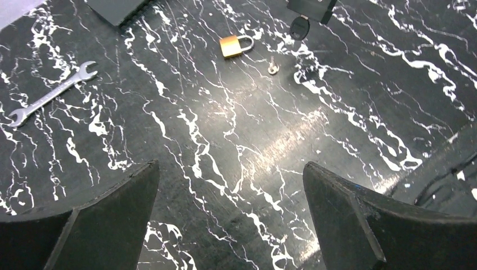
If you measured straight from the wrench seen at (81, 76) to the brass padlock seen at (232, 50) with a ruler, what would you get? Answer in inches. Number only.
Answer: 11
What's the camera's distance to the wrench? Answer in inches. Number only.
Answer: 17
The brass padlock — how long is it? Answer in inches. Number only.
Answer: 2
